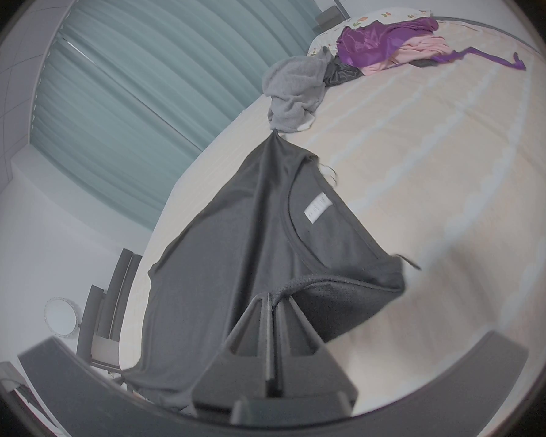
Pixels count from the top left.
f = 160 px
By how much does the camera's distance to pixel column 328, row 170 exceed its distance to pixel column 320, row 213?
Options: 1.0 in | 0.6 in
1.0 in
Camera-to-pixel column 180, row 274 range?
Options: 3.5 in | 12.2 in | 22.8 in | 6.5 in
12.2 in
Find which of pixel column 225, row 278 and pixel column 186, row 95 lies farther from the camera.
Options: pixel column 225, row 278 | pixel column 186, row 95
pixel column 186, row 95
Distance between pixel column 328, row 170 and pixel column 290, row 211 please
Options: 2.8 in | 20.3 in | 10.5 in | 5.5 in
2.8 in
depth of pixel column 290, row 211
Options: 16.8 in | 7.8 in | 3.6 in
7.8 in
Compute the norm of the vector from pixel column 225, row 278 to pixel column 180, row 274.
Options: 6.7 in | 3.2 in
6.7 in
